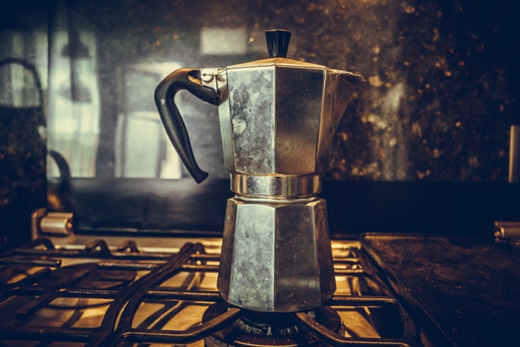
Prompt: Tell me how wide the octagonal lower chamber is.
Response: Roughly 3.4 in.

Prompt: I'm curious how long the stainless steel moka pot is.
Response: Roughly 8.5 in.

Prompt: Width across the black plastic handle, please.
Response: Roughly 1.8 in.

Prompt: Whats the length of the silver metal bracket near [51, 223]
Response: Roughly 1.9 in.

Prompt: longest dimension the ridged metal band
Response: Roughly 2.8 in.

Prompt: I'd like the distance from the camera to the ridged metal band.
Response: Roughly 15.1 in.

